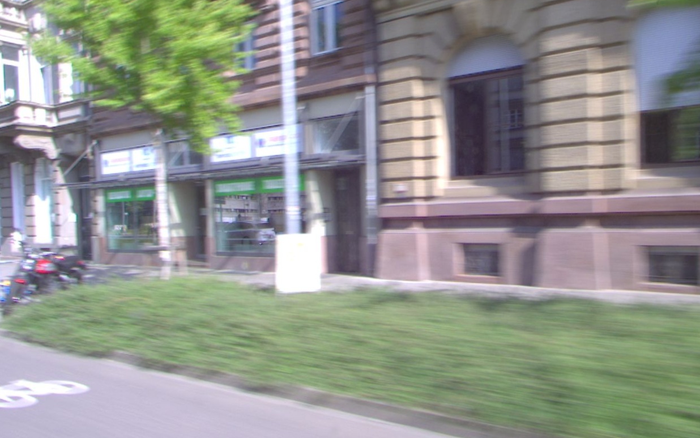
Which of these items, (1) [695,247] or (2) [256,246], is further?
(2) [256,246]

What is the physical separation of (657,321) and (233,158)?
1278 cm

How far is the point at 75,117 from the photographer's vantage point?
21206 millimetres

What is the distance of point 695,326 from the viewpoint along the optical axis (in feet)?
15.6

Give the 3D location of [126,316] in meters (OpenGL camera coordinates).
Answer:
(-2.98, -1.27, -7.88)

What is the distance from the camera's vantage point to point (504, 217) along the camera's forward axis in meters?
10.8

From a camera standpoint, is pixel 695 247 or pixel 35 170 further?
pixel 35 170

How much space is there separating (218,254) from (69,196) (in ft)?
29.9

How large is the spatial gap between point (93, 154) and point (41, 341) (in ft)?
44.2

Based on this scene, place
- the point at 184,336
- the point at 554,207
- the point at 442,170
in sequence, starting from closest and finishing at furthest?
the point at 184,336
the point at 554,207
the point at 442,170

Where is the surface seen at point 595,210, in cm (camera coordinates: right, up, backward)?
(432, 15, -937)

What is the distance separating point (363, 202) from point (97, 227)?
36.5 ft

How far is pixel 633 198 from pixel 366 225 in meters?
5.93

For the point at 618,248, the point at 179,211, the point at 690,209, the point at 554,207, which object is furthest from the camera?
the point at 179,211

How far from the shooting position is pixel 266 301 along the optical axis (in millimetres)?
7360

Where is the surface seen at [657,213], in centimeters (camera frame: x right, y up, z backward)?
(525, 9, -895)

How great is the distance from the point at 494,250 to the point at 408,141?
2.91 meters

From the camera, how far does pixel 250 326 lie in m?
6.46

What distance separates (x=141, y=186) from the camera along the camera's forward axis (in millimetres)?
18793

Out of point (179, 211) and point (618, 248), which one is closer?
point (618, 248)

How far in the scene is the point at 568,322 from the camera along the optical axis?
536cm

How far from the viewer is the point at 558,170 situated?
32.6ft

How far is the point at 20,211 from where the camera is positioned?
24800 millimetres
